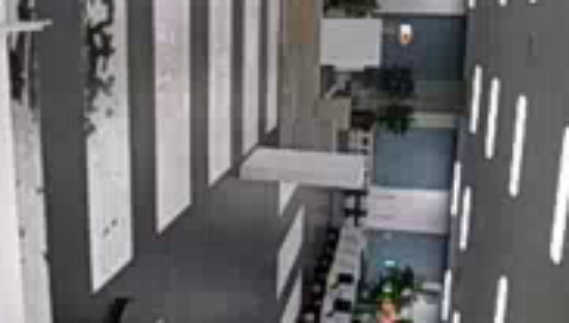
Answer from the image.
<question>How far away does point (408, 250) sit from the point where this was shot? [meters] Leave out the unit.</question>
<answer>12.452</answer>
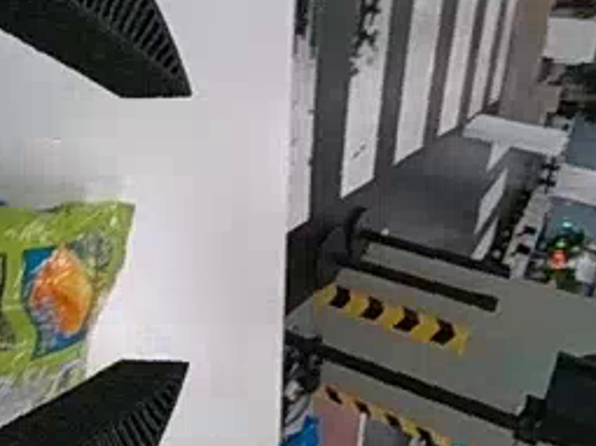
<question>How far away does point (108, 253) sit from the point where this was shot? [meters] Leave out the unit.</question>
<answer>0.420</answer>
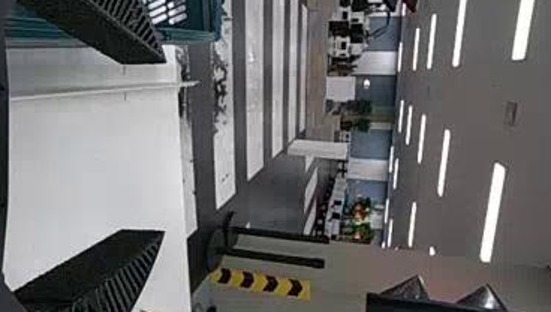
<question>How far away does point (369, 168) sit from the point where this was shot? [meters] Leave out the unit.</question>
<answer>13.802</answer>
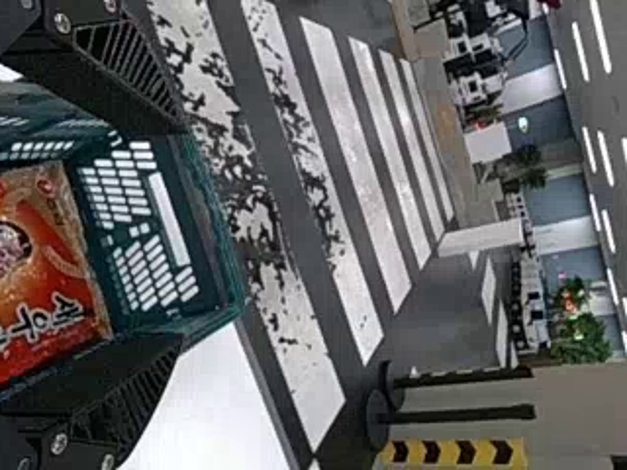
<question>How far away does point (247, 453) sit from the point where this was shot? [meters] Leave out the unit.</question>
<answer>0.562</answer>
